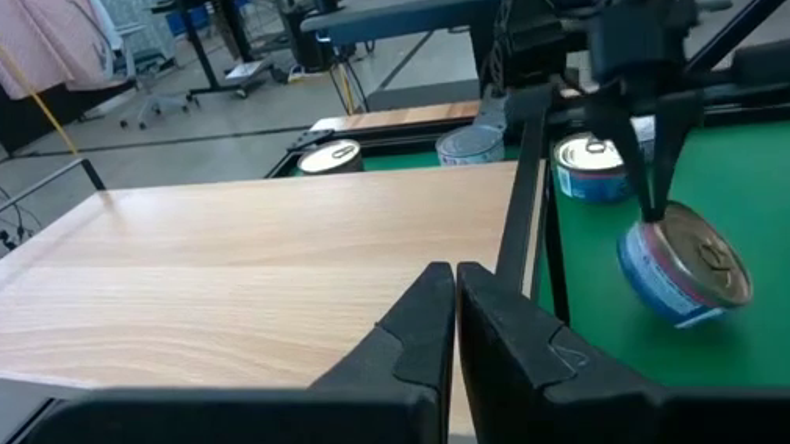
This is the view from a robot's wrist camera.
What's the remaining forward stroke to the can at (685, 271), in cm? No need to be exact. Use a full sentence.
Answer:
In the gripper's forward direction, the gap from the tips to the can at (685, 271) measures 20 centimeters.
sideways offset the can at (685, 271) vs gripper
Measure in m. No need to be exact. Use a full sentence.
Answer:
To line the gripper up with the can at (685, 271), it needs to move 0.17 meters right.
